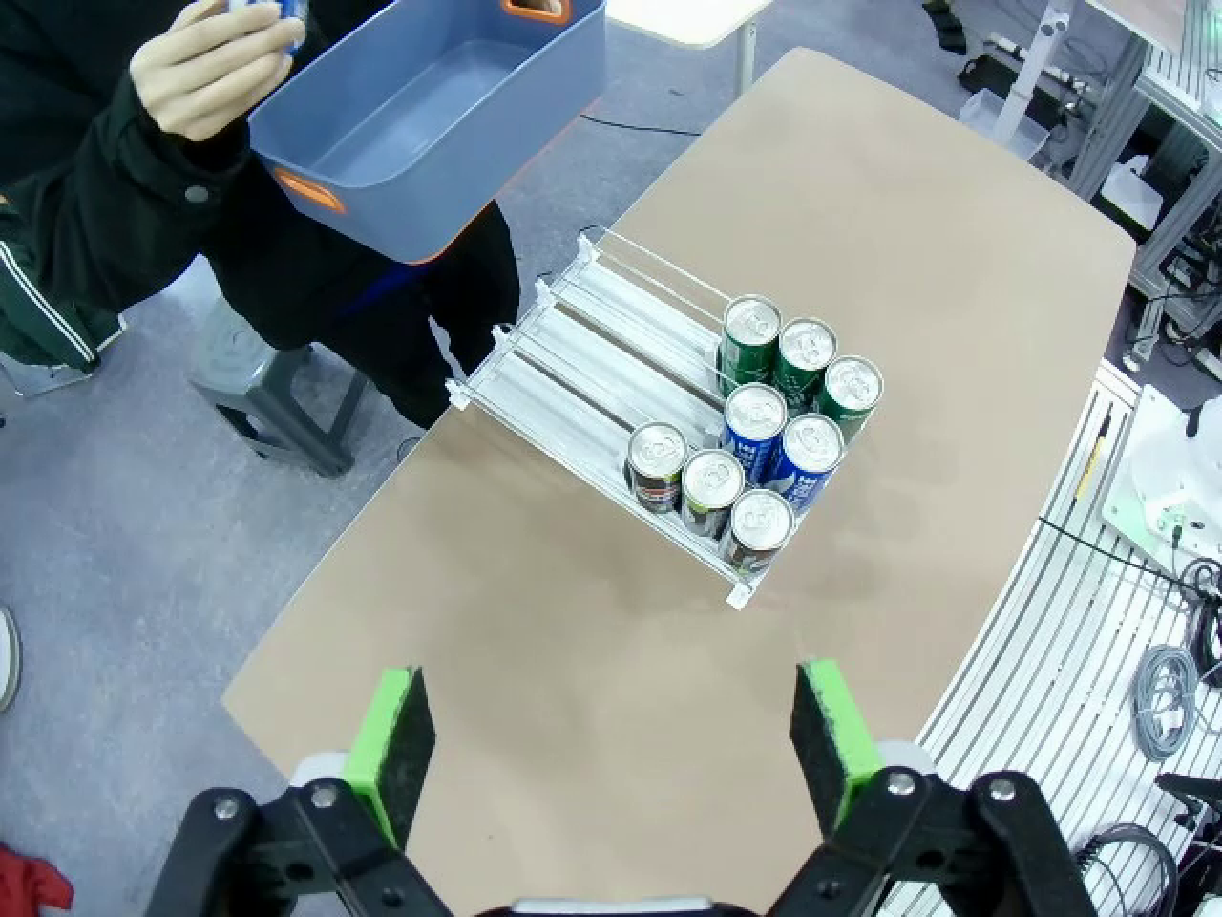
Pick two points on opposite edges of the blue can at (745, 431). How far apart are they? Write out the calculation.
True span ≈ 4.5 cm
Edges: (725, 429), (780, 436)
Span in pixels = √((780 − 725)² + (436 − 429)²) = 55 px
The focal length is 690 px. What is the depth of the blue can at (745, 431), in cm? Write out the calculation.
Depth = focal length × true span / span in pixels = 690 × 4.5 / 55 = 56.5 cm
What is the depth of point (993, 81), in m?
1.956
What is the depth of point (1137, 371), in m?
1.581
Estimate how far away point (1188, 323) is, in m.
1.479
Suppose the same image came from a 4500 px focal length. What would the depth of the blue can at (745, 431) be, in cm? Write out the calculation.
Depth = focal length × true span / span in pixels = 4500 × 4.5 / 55 = 368.2 cm
